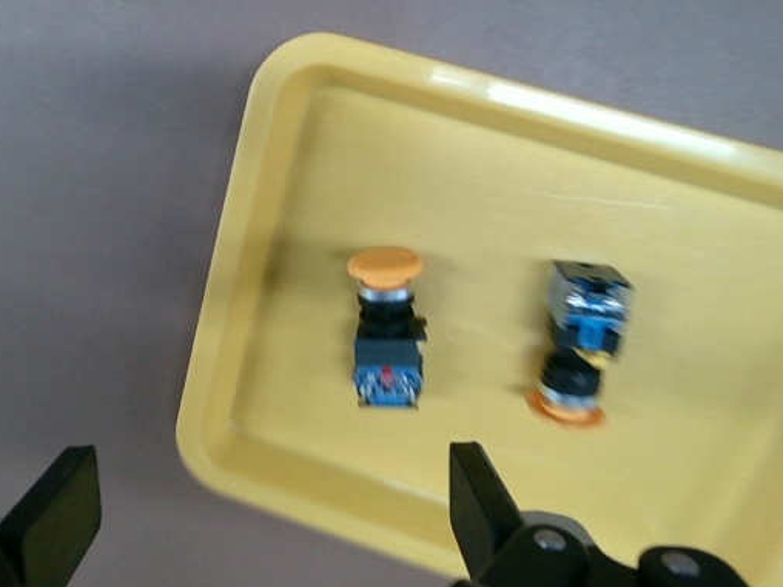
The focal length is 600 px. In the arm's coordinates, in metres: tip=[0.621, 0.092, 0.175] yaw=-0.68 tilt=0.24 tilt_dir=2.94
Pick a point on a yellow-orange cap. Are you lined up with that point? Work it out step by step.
Yellow-orange cap: at (387, 268)
Going straight down, the gripper lands at: (357, 274)
Offset right in the picture ≈ 0.019 m
Offset up in the picture ≈ 0.013 m
Picture right, in the arm's axes = (cos(yaw), sin(yaw)) = (cos(-0.68), sin(-0.68)) = (0.778, -0.629)
Picture up, in the arm's axes = (-sin(yaw), cos(yaw)) = (0.629, 0.778)
Move = offset right × picture right + offset up × picture up = 0.019 × (0.778, -0.629) + 0.013 × (0.629, 0.778) = (0.023, -0.002) m
New position = tip + move = (0.621, 0.092) + (0.023, -0.002) = (0.644, 0.090) m
Distance to move = √(0.023² + (-0.002)²) = 0.023 m
Lined up (within 0.02 m)? 0.023 ≥ 0.02, so no
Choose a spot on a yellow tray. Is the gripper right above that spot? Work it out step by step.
Yellow tray: at (373, 145)
Going straight down, the gripper lands at: (357, 274)
Offset right in the picture ≈ 0.009 m
Offset up in the picture ≈ 0.072 m
Picture right, in the arm's axes = (cos(yaw), sin(yaw)) = (cos(-0.68), sin(-0.68)) = (0.778, -0.629)
Picture up, in the arm's axes = (-sin(yaw), cos(yaw)) = (0.629, 0.778)
Move = offset right × picture right + offset up × picture up = 0.009 × (0.778, -0.629) + 0.072 × (0.629, 0.778) = (0.052, 0.050) m
New position = tip + move = (0.621, 0.092) + (0.052, 0.050) = (0.673, 0.142) m
Distance to move = √(0.052² + 0.050²) = 0.072 m
Lined up (within 0.02 m)? 0.072 ≥ 0.02, so no
